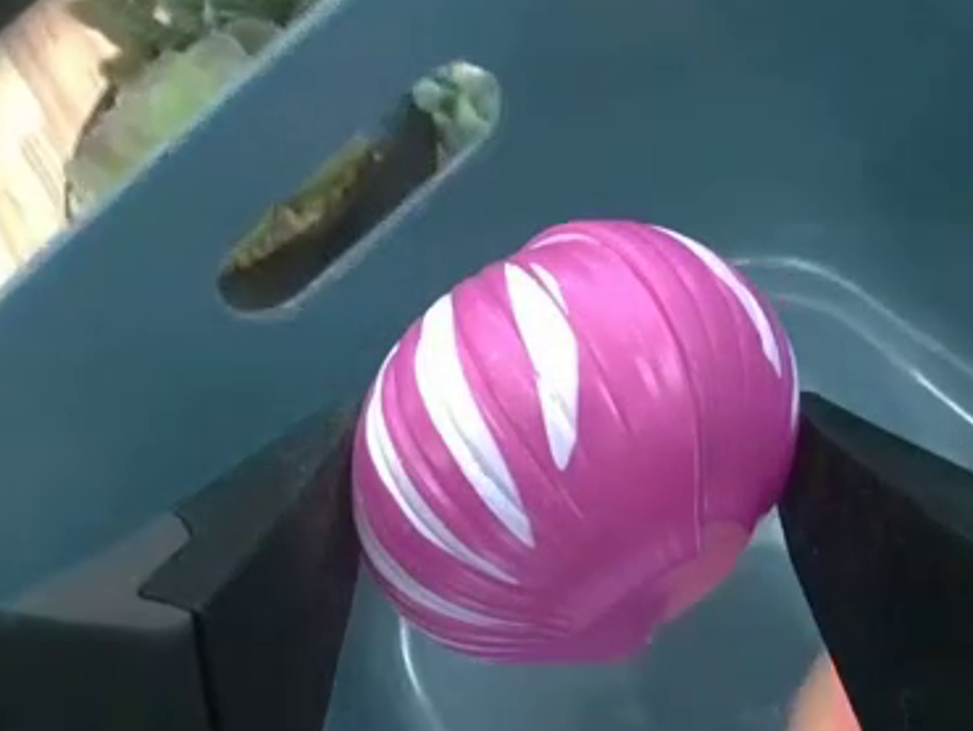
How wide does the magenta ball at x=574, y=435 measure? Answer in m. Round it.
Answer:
Approx. 0.05 m
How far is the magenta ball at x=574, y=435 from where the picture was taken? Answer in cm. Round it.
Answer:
Approx. 8 cm
